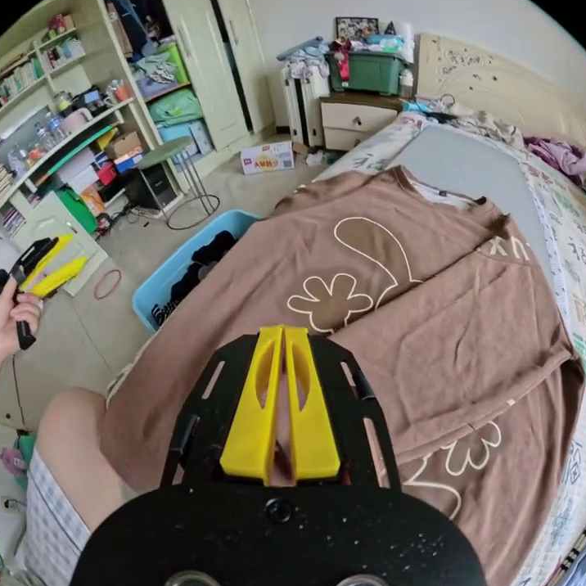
<question>How much further away from here is the surface at 233,227 than the surface at 450,329?</question>
<answer>Approximately 0.679 m.</answer>
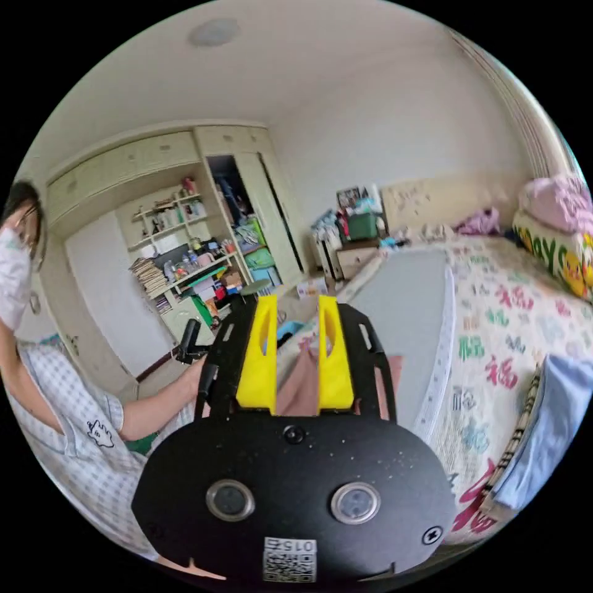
<question>How much further away from here is the surface at 254,178 than the surface at 404,257?</question>
<answer>Approximately 0.967 m.</answer>
